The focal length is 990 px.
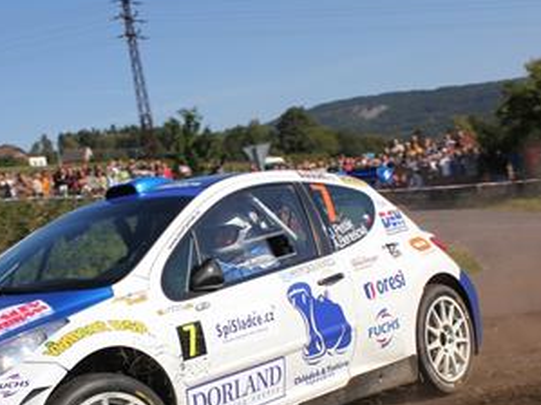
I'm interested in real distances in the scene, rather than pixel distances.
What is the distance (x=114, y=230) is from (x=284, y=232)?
41.9 inches

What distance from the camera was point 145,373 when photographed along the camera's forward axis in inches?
200

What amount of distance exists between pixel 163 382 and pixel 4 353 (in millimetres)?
912

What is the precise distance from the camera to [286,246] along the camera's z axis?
612 centimetres

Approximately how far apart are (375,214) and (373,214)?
2cm

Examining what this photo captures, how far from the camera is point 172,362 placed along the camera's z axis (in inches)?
200

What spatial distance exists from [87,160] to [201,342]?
45.3 meters

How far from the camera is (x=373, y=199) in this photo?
7.16 metres

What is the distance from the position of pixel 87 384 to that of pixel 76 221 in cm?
177

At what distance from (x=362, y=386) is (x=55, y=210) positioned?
9.92m

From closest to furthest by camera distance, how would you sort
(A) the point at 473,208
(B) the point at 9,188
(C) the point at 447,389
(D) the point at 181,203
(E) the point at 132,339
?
(E) the point at 132,339
(D) the point at 181,203
(C) the point at 447,389
(B) the point at 9,188
(A) the point at 473,208

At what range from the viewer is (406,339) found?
6.71m

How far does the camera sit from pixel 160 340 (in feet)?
16.6

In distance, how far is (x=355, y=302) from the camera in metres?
6.32

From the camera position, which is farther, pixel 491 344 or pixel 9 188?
pixel 9 188

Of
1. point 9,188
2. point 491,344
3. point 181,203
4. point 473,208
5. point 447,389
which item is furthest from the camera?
point 473,208

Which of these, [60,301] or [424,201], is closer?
[60,301]

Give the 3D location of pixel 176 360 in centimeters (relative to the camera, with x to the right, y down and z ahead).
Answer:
(-49, 83, 511)

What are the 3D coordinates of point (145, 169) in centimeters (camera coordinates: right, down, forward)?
(-373, -100, 2936)

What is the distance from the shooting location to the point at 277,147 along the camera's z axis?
231ft

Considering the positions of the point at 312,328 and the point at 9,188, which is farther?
the point at 9,188

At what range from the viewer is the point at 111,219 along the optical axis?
6.02 m

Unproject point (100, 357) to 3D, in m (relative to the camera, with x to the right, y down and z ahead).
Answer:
(-0.85, 0.77, 4.87)
